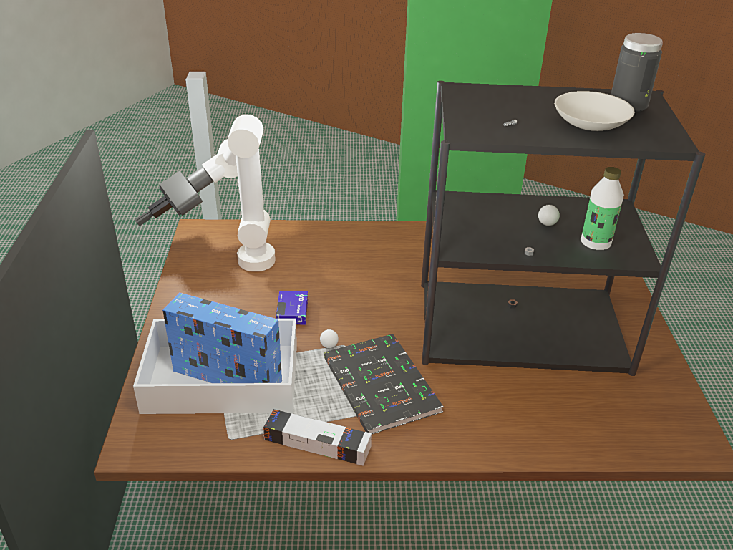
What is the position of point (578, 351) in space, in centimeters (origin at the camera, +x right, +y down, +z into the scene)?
(45.9, 16.5, 164.8)

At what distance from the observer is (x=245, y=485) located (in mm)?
2241

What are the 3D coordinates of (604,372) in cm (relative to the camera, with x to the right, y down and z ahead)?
(50.7, 20.7, 161.9)

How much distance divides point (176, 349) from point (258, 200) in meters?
0.432

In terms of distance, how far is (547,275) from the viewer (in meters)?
1.899

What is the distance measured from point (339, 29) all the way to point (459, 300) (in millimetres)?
2500

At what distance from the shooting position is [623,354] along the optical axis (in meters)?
1.644

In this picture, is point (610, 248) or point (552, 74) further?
point (552, 74)

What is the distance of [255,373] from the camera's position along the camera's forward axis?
1491mm

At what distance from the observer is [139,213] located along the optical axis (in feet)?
11.322

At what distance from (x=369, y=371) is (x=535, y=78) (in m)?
1.410

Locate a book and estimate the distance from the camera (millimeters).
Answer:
[382,384], 1551 millimeters

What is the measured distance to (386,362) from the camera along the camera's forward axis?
1.605 m

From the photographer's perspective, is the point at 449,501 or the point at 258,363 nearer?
the point at 258,363

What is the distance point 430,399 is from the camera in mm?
1520

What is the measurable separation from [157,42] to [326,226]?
2.885m

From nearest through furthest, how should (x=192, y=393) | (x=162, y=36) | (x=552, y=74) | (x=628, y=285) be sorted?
(x=192, y=393) → (x=628, y=285) → (x=552, y=74) → (x=162, y=36)

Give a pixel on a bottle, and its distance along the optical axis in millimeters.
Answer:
(603,210), 1465 millimeters

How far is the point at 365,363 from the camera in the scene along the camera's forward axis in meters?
1.600
